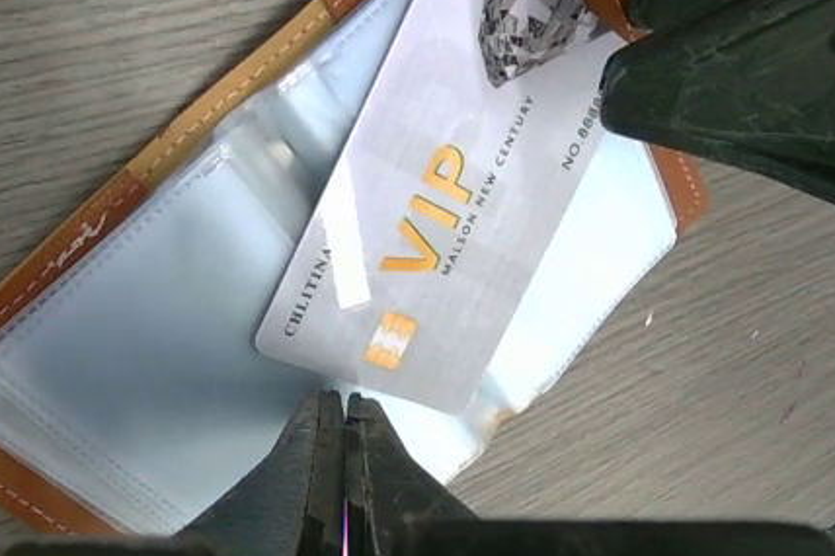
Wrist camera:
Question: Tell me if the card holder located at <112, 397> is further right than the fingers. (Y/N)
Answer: N.

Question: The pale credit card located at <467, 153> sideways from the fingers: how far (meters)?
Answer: 0.024 meters to the right.

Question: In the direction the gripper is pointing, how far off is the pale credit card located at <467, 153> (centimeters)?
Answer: 3.6 centimeters.

